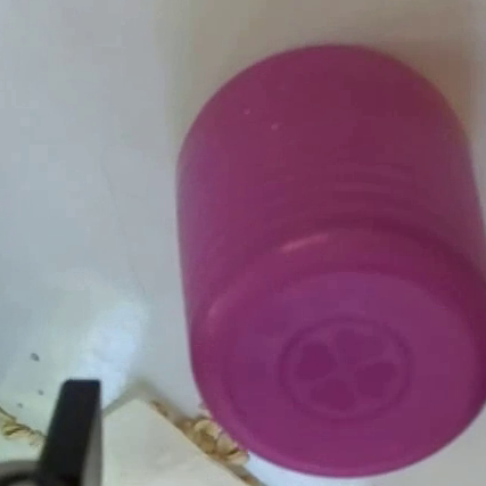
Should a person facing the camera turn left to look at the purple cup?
yes
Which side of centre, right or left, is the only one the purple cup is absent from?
left
